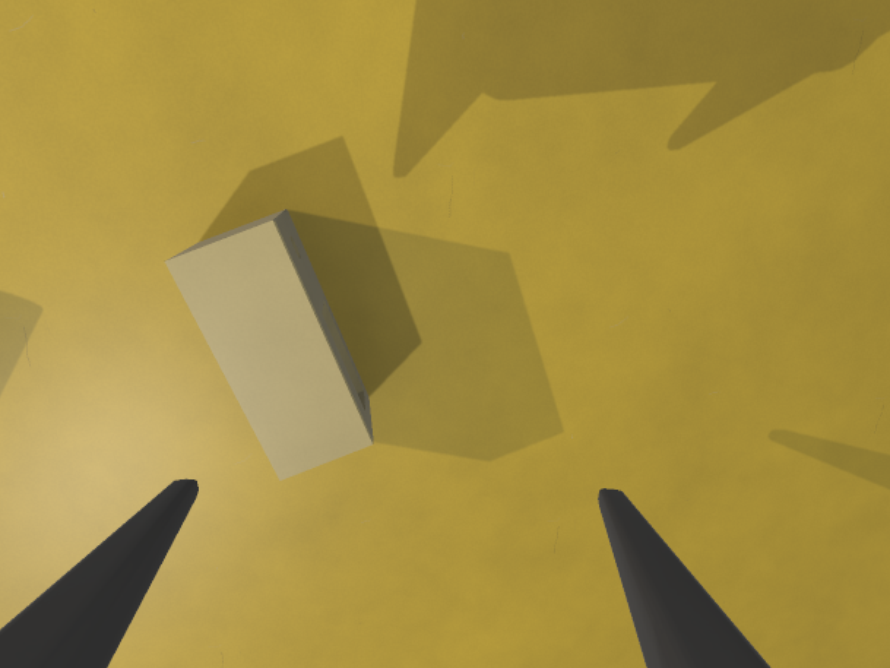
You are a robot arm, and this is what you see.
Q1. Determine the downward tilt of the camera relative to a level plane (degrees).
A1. about 71°

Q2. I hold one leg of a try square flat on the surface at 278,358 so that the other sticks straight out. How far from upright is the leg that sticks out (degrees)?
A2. about 0°

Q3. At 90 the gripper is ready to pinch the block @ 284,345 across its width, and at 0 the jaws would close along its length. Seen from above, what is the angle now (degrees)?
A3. about 70°

